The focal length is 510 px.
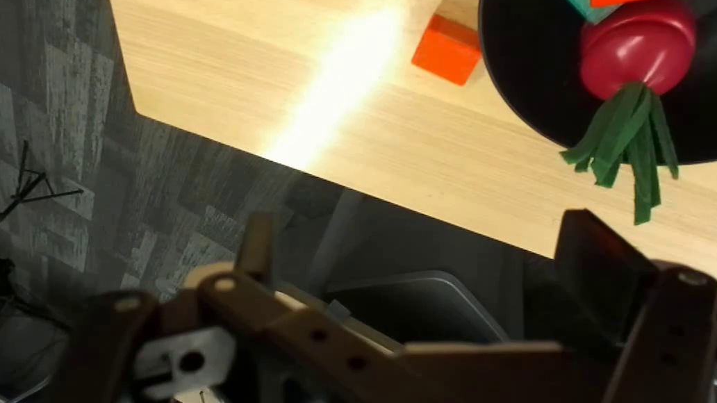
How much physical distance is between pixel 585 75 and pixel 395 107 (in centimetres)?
14.5

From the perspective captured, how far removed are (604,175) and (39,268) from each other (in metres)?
3.95

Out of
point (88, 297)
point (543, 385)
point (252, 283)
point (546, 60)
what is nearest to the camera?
point (543, 385)

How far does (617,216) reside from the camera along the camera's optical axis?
0.40m

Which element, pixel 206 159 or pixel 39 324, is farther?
pixel 39 324

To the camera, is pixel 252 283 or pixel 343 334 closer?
pixel 343 334

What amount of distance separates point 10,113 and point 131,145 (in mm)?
614

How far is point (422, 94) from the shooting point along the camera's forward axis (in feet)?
1.21

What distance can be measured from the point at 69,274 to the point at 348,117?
3.53m

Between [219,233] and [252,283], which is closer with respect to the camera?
[252,283]

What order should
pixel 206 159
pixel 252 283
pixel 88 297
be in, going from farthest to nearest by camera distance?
pixel 88 297 > pixel 206 159 > pixel 252 283

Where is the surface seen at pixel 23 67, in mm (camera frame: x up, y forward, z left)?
(504, 1863, 1252)

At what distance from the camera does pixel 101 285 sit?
3.29 meters

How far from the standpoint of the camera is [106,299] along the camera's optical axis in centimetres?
10.2

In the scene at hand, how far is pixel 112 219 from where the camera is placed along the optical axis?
2.55 m

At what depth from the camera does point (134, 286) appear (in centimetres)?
311.8

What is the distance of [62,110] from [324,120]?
1.97 metres

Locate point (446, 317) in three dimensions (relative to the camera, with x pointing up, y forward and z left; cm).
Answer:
(-30.7, 135.8, -23.1)

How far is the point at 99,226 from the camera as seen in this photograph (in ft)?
8.72

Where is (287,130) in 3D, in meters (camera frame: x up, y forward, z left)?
(0.060, 0.436, 0.061)

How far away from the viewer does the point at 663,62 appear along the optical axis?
9.70 inches

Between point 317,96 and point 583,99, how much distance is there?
19.1 centimetres

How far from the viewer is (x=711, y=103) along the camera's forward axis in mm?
276
